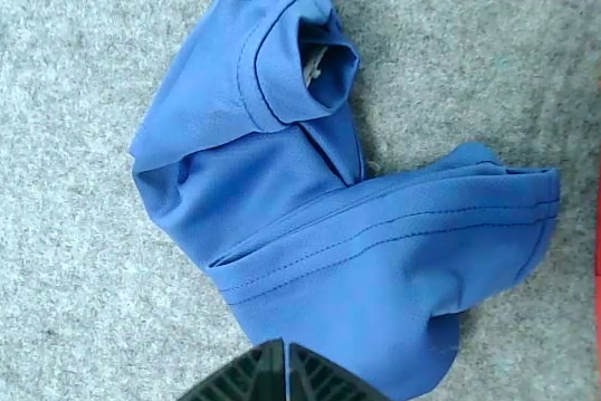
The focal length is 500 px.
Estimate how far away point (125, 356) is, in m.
0.27
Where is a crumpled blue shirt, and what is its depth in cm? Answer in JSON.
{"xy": [380, 279], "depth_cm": 17.9}
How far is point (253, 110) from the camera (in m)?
0.18
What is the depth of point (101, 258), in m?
0.27
